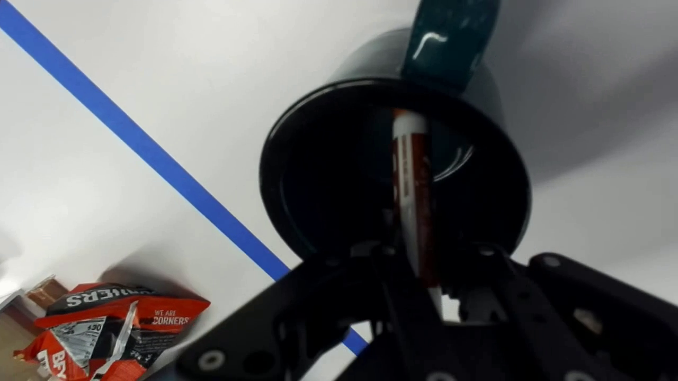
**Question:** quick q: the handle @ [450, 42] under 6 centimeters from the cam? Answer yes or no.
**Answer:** no

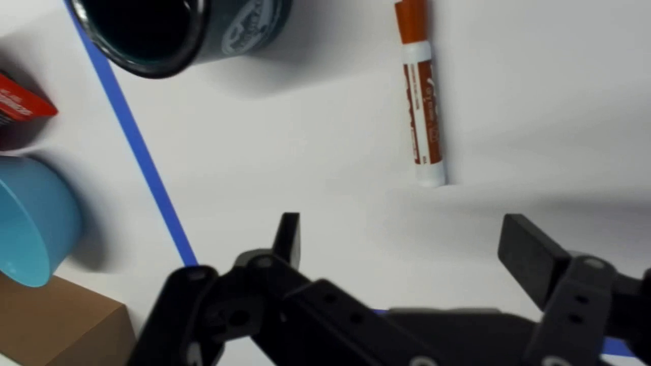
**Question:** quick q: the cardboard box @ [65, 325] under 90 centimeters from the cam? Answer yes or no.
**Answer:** yes

